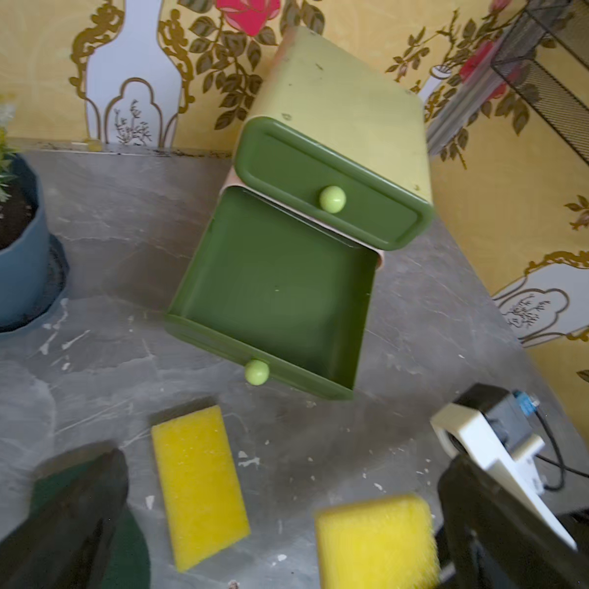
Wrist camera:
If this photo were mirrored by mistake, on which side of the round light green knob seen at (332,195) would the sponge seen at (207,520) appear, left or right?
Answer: right
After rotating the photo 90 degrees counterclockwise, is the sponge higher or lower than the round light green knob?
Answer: lower
